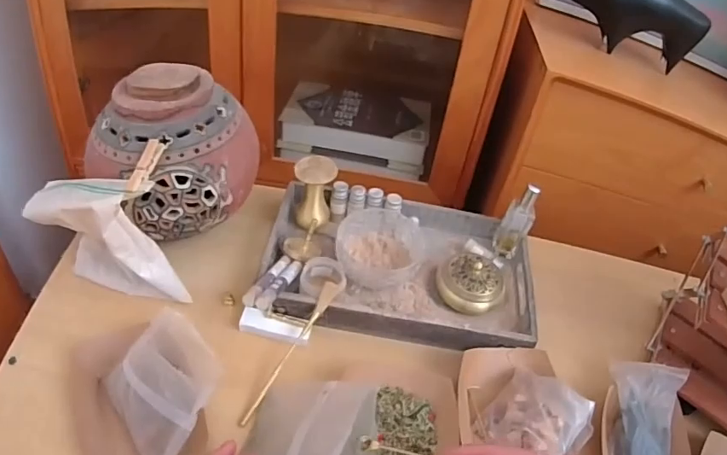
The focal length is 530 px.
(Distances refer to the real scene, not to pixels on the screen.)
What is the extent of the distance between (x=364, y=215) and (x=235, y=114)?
0.194m

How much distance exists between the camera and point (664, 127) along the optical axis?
0.700 meters

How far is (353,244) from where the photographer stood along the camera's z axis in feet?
2.014

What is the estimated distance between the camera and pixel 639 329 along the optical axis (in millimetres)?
631

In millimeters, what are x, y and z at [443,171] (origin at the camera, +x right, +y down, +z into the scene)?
(137, -97, 892)

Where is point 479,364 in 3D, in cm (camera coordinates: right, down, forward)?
(12.4, 14.2, 53.1)

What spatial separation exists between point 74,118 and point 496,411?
0.854m

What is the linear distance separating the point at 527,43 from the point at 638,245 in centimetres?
41.0

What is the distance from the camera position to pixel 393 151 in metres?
0.935

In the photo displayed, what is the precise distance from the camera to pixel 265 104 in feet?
2.756

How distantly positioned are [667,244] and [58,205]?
94.4 cm

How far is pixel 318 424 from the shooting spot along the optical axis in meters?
0.409

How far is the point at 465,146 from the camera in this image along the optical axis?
0.857 metres

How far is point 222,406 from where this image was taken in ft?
1.575

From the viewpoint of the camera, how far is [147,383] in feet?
1.315

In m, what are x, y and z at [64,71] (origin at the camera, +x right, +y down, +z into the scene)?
(-0.528, -0.299, 0.806)

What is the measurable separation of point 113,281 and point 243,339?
0.172 metres

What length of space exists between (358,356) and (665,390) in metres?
0.351
